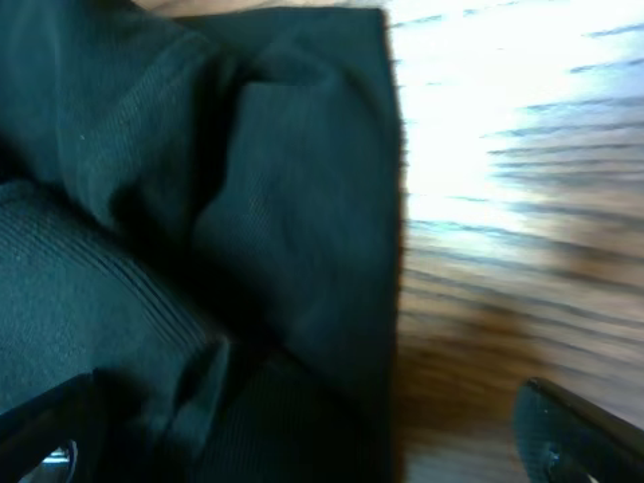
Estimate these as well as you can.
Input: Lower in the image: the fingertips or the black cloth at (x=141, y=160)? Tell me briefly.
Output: In the image, the fingertips appear lower than the black cloth at (x=141, y=160).
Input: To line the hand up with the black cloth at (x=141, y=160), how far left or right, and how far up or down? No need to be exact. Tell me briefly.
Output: 51mm to the left and 38mm up should do it.
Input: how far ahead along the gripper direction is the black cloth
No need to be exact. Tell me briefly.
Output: Looks like 59mm.
